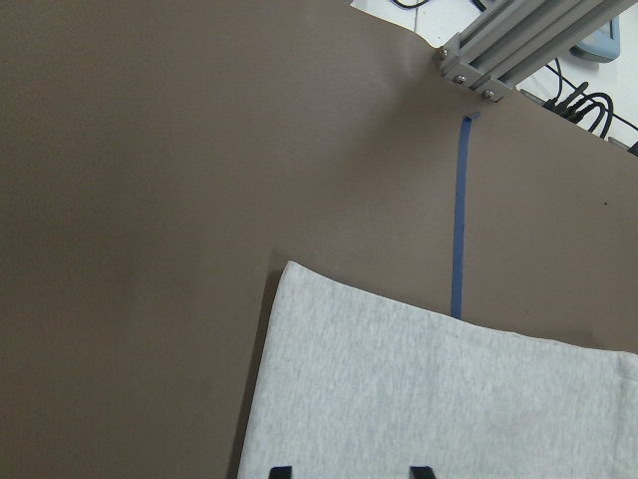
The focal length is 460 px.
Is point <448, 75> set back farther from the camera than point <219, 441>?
Yes

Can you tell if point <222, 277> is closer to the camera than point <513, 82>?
Yes

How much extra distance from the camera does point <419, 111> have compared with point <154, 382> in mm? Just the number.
138

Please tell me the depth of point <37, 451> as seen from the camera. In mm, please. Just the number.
220

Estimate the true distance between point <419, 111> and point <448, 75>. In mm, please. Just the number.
49

